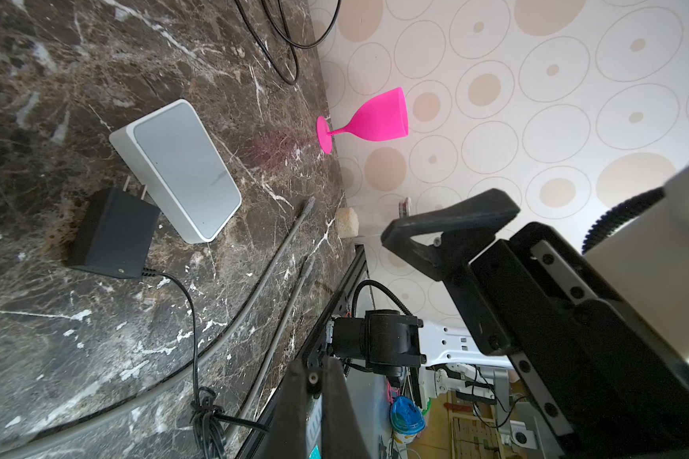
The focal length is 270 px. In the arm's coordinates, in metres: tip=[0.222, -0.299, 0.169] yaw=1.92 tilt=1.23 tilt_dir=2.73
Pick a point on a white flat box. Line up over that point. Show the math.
White flat box: at (181, 169)
Where the gripper would land: (75, 347)
Offset right in the picture ≈ 0.038 m
Offset up in the picture ≈ 0.124 m
Picture right, in the arm's axes = (cos(yaw), sin(yaw)) = (cos(1.92), sin(1.92)) = (-0.342, 0.940)
Picture up, in the arm's axes = (-sin(yaw), cos(yaw)) = (-0.940, -0.342)
Move = offset right × picture right + offset up × picture up = 0.038 × (-0.342, 0.940) + 0.124 × (-0.940, -0.342) = (-0.130, -0.007) m
Goal = tip + move = (0.222, -0.299) + (-0.130, -0.007) = (0.092, -0.306) m
Length of the move = √((-0.130)² + (-0.007)²) = 0.130 m
Lined up to begin with (within 0.02 m)? 0.130 ≥ 0.02, so no
